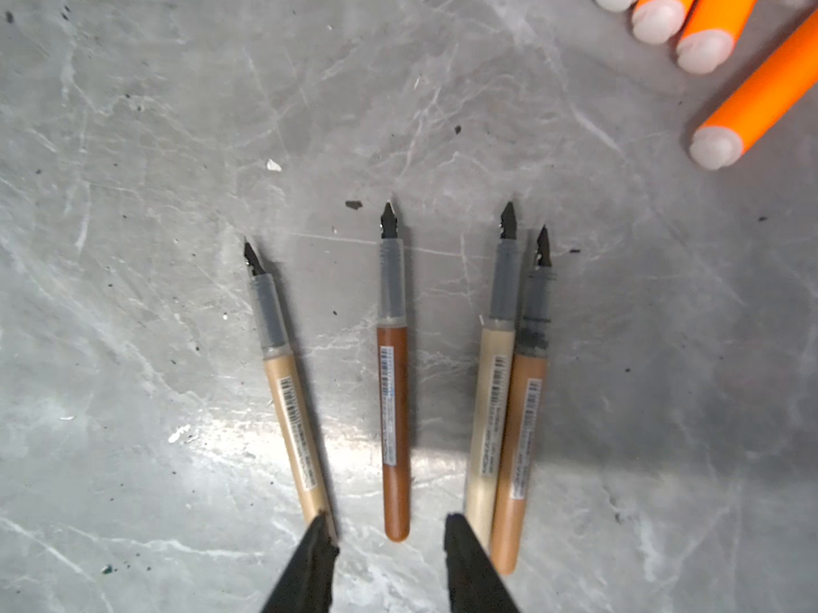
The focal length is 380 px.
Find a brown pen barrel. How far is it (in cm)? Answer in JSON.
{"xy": [388, 335], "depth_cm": 14.6}
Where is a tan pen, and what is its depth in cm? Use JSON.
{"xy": [278, 359], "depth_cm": 15.1}
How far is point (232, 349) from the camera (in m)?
0.16
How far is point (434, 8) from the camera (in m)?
0.14
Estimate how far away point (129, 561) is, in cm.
17.2
